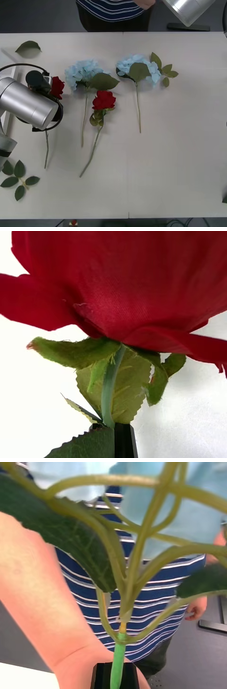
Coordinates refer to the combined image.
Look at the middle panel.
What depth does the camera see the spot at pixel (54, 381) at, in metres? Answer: 0.166 m
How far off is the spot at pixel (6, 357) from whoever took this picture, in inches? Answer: 6.7 in
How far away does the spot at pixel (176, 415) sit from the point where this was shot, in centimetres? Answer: 15.1 cm
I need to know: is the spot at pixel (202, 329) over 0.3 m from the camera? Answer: no
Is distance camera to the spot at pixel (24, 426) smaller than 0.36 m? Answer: yes
